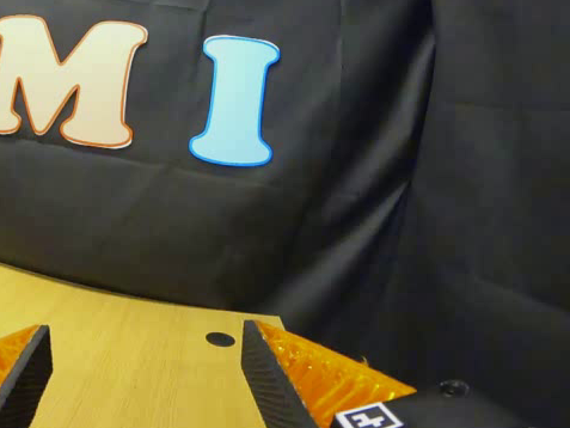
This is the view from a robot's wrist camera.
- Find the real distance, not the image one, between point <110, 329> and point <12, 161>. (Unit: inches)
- 17.2 inches.
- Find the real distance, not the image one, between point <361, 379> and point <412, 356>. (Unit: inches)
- 32.0 inches.
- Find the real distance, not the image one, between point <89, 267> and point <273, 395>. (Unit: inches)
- 28.5 inches.
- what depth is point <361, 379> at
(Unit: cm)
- 11.9 centimetres.
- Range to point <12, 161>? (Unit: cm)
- 62.2 centimetres.
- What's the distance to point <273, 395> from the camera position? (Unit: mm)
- 121 millimetres.
